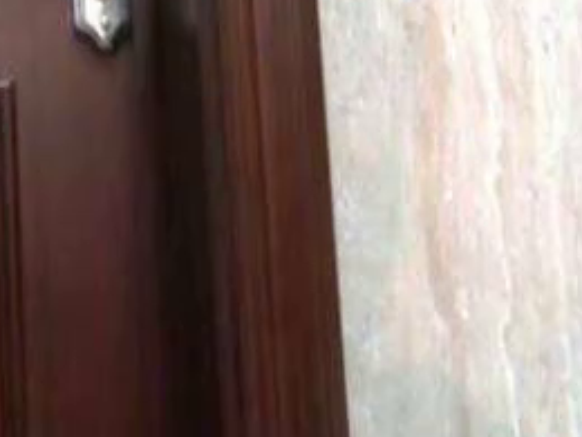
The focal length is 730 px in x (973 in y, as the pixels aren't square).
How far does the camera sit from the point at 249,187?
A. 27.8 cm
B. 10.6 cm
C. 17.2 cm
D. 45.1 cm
D

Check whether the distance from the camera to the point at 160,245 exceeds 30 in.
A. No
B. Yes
A

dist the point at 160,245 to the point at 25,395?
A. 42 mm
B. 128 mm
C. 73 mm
B

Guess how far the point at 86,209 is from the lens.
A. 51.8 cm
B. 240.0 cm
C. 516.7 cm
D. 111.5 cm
A

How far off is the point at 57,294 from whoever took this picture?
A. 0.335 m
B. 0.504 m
B

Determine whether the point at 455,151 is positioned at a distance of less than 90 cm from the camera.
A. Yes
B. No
A

